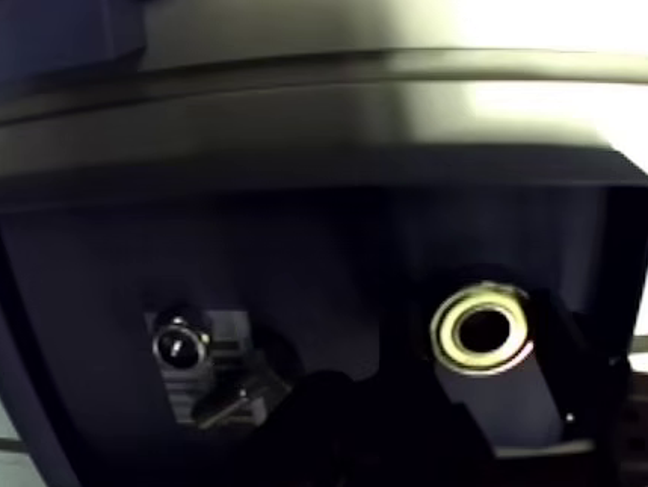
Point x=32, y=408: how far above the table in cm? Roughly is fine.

~3cm.

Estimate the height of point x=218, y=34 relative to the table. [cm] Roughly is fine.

~0cm.

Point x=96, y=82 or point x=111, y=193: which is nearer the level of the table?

Point x=96, y=82.

